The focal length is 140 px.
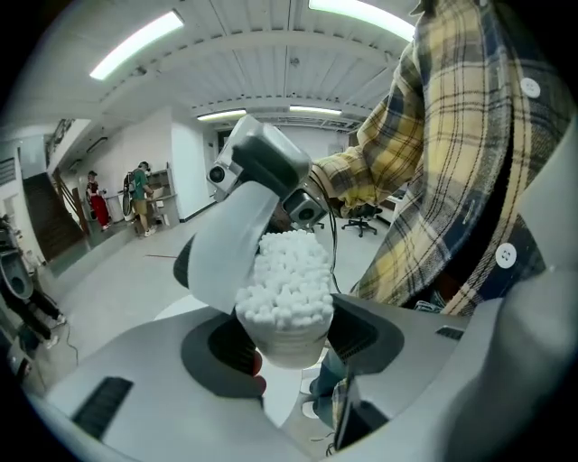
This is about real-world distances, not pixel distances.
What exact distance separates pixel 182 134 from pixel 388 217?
520.4cm

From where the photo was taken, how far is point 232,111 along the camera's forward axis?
2220mm

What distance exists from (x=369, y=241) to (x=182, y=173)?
418.8 cm

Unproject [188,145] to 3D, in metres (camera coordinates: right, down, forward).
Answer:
(-2.519, -2.111, 2.596)

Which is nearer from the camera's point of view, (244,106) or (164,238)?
(164,238)

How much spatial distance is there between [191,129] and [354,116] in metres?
4.477

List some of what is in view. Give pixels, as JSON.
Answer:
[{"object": "small clear cotton swab container", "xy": [289, 337]}, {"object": "white lid", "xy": [219, 252]}]

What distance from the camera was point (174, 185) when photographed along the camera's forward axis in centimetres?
242.7

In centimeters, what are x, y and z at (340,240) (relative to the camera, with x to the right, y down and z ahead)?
(81.8, 16.3, 215.3)

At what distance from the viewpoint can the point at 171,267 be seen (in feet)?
4.538

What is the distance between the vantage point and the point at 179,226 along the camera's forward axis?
2540mm

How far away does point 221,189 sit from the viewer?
132 millimetres

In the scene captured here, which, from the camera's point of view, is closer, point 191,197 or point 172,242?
point 172,242

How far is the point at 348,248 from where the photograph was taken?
194.0 centimetres

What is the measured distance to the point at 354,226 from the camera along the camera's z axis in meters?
2.670

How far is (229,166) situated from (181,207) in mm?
3556

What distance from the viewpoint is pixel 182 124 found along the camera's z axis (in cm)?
222.4

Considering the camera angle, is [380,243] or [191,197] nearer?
[380,243]
